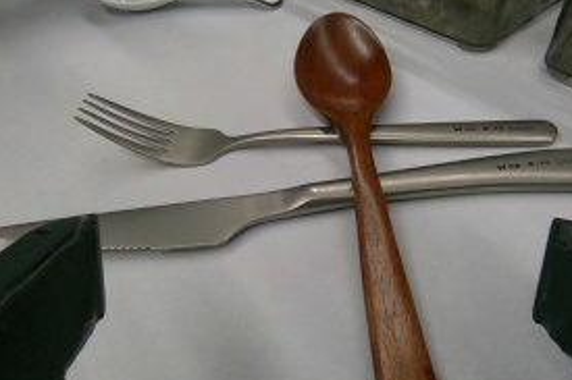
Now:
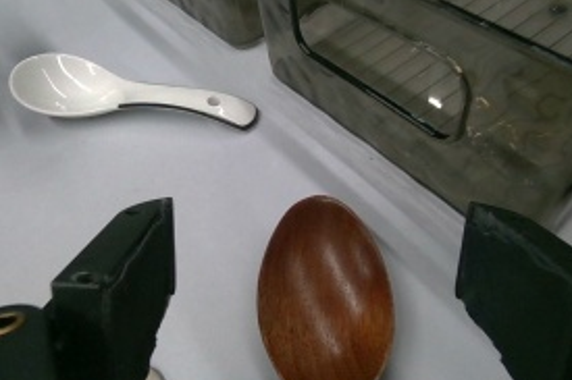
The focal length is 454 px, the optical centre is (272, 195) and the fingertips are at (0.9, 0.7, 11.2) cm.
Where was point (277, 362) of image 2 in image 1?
[308, 96]
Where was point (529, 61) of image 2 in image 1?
out of view
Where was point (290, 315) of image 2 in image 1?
[318, 67]
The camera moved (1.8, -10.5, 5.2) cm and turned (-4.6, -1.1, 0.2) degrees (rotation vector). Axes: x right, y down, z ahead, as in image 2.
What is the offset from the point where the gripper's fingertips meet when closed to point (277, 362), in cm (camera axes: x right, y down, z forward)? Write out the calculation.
Match in image 1: (308, 96)
Lens distortion: small
With the camera's turn undone = (308, 96) rotated by (4.6, 1.1, -0.2) degrees = (317, 57)
Parallax in y = 57 - 362 = -305 px
Pixels from centre = 57 - 195 = -138 px
Depth = (focal length × move down - pixels from centre × move ahead) / parallax = (454 × (-10.5) - (-138) × 5.2) / (-305) = (-4767 - (-717.6)) / (-305) = -4049.4 / (-305) = 13.3 cm
Right of the camera = (x - centre x) × depth / focal length = (277 - 272) × 13.3 / 454 = 0.1 cm
Down from the camera = (y - centre y) × depth / focal length = (362 - 195) × 13.3 / 454 = 4.9 cm
Offset = (right, down, depth) - fingertips = (0.1, 4.9, 13.3) - (0.9, 0.7, 11.2) = (-0.8, 4.2, 2.1) cm
Between the fingers? no
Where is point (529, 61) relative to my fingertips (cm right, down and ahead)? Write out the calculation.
Match in image 1: out of view, so can't triangulate
Estimated depth ≈ 10.4 cm
Right of the camera = (x - centre x) × depth / focal length = (529 - 272) × 10.4 / 454 = 5.9 cm
Down from the camera = (y - centre y) × depth / focal length = (61 - 195) × 10.4 / 454 = -3.1 cm
Offset = (right, down, depth) - fingertips = (5.9, -3.1, 10.4) - (0.9, 0.7, 11.2) = (5.0, -3.8, -0.8) cm
Between the fingers? no
